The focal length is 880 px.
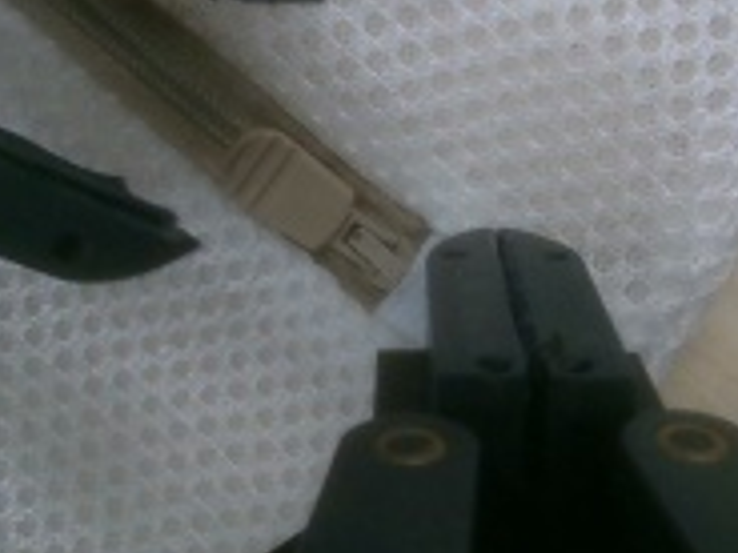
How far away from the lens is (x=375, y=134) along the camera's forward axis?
115mm

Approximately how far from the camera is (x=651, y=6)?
107 mm

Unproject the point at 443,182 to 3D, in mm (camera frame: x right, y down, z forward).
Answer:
(10, -12, 114)

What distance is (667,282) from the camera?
0.108 meters

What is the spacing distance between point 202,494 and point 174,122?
0.051 meters

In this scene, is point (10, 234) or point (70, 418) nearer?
point (10, 234)

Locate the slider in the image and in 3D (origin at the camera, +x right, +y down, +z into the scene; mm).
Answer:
(294, 190), at (-10, -11, 115)

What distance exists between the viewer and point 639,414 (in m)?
0.065

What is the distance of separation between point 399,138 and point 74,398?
2.27 inches

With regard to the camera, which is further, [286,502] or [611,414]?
[286,502]

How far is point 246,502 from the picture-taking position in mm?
119

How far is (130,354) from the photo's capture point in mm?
122

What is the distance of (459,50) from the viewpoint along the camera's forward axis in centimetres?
11.1

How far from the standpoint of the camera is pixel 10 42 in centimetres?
12.7

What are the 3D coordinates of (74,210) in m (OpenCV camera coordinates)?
(-0.028, -0.006, 0.084)

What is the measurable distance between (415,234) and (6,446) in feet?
0.215

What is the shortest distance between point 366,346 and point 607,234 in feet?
0.112

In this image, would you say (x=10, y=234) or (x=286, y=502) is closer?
(x=10, y=234)
